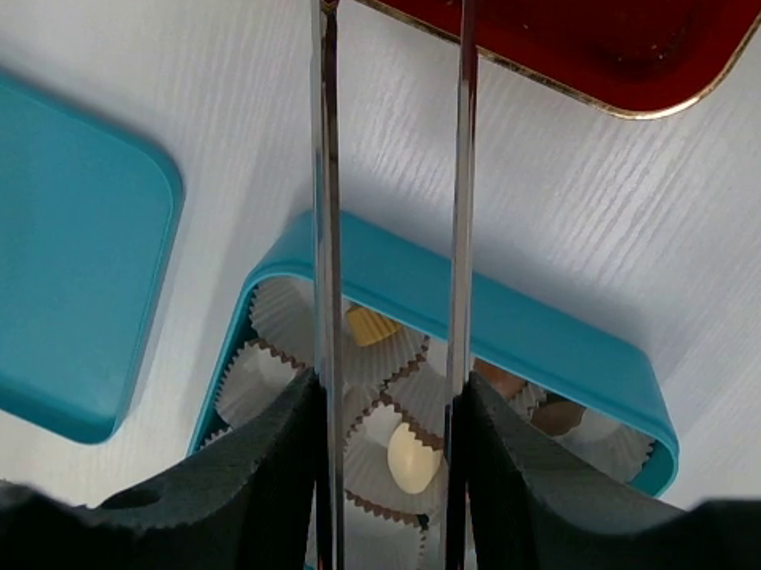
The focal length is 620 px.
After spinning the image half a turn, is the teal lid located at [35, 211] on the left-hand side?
no
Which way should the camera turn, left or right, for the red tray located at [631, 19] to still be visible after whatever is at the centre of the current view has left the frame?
right
